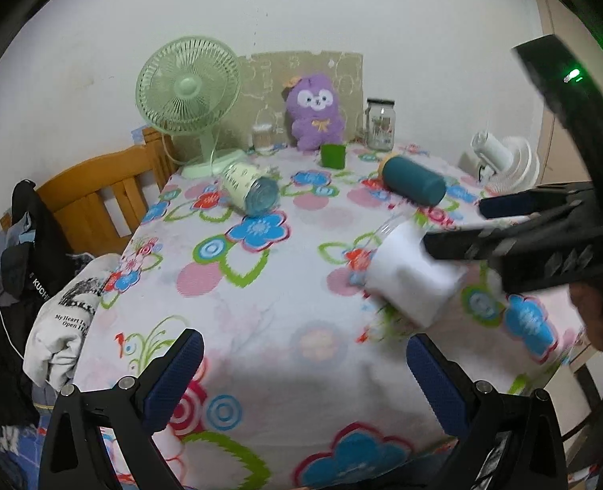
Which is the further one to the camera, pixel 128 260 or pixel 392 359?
pixel 128 260

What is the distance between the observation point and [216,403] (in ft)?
0.467

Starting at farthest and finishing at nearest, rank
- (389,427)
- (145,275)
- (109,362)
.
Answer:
1. (145,275)
2. (109,362)
3. (389,427)

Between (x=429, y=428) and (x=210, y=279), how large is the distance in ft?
0.802

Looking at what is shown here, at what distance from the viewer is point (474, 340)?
0.534ft

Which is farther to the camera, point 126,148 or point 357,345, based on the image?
point 126,148

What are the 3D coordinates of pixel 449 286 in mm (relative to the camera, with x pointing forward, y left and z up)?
(147, -103, -28)

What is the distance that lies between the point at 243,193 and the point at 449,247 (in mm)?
258

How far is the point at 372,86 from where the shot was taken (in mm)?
605

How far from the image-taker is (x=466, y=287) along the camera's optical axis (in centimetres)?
21.2

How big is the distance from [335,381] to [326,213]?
0.231 metres

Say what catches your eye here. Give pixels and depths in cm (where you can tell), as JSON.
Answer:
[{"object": "green cup", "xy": [333, 154], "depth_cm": 45.8}, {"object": "green fan", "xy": [190, 98], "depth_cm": 36.9}, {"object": "wooden chair", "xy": [102, 190], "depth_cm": 58.1}, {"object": "purple plush", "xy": [315, 112], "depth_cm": 54.6}, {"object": "teal bottle", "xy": [415, 180], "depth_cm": 33.0}, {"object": "glass jar", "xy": [253, 190]}]

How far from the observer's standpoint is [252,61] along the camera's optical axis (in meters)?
0.511

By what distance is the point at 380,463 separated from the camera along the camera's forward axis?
0.331ft

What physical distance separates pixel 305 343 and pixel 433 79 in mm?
886

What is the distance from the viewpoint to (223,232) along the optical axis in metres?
0.320

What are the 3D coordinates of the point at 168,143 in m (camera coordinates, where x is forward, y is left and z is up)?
(0.554, 0.360, 0.282)

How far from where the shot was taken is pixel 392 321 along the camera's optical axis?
0.192 m
